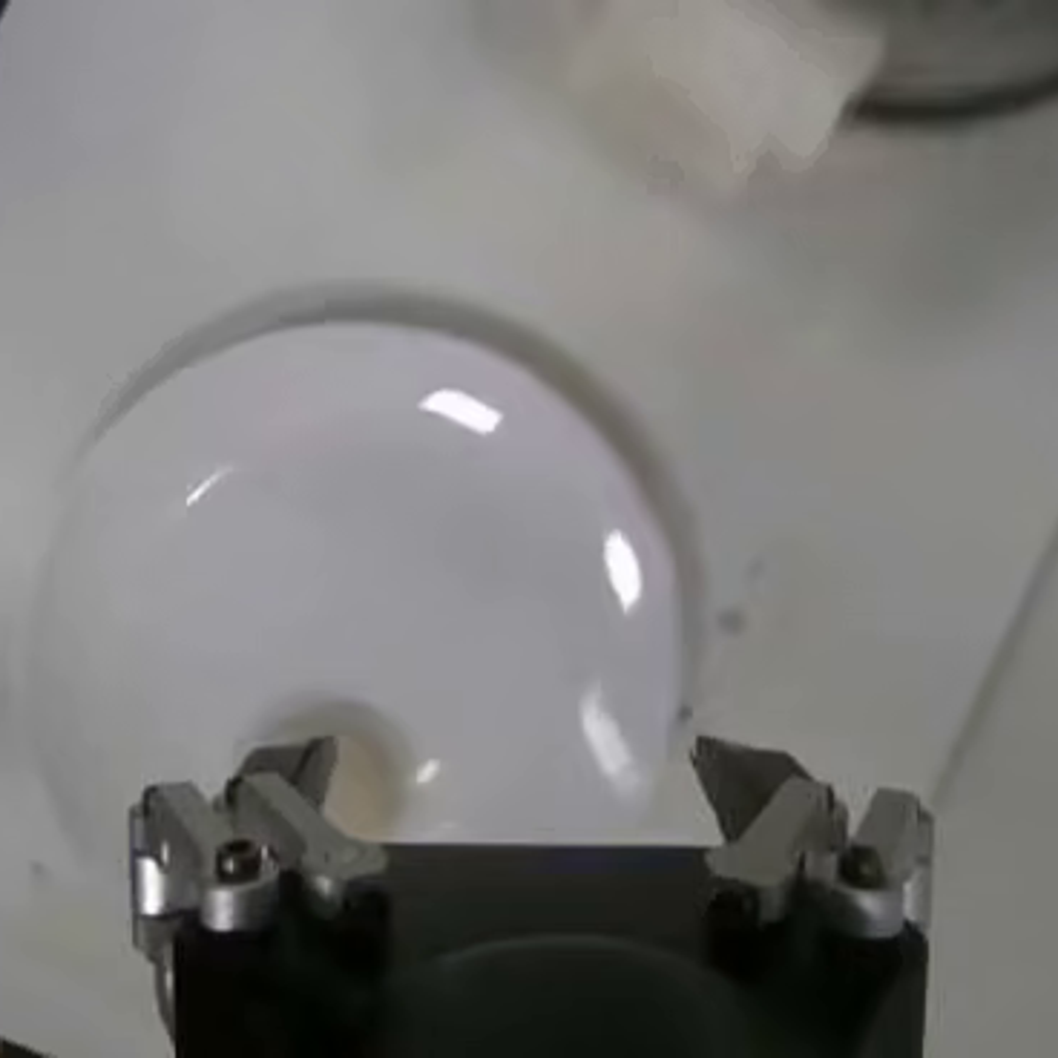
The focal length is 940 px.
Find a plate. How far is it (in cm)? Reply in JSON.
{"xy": [352, 550], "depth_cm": 46.1}
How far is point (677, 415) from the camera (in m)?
0.48
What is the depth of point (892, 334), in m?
0.50
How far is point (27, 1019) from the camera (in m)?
0.46
